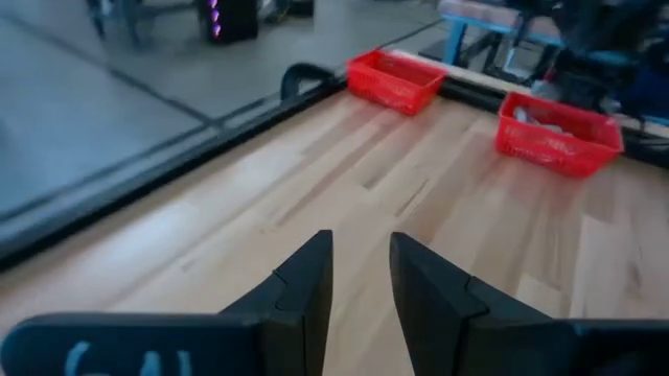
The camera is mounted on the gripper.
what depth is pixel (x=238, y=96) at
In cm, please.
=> The camera is 255.4 cm from pixel (x=238, y=96).
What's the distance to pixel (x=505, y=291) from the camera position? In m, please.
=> Roughly 0.310 m from the viewpoint.
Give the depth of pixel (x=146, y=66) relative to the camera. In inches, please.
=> It's about 113.5 in away.
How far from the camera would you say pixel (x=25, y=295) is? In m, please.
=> 0.268 m from the camera.
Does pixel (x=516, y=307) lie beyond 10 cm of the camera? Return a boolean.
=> false
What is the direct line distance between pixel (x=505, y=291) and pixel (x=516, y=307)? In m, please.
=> Estimated: 0.286 m.
